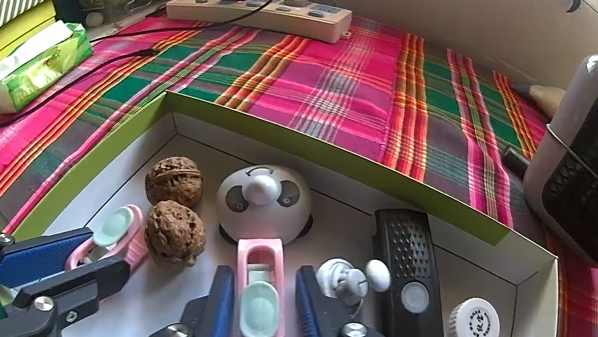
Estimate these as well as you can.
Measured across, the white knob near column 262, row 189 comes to 0.6 inches.
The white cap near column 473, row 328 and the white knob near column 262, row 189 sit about 4.4 inches from each other.
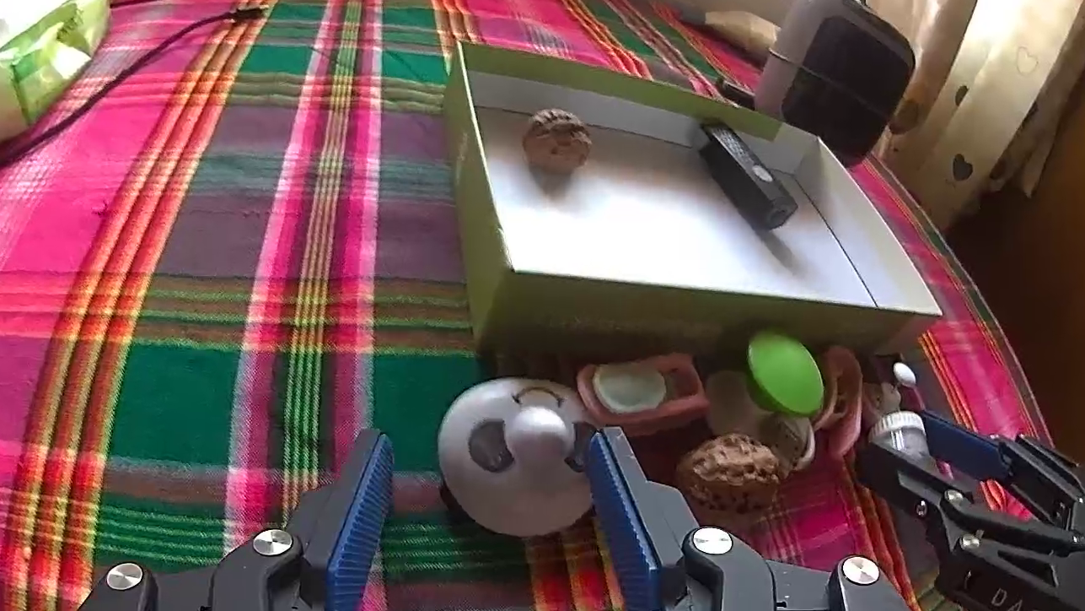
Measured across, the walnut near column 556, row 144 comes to 1.1 inches.
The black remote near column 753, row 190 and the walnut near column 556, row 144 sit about 4.3 inches from each other.
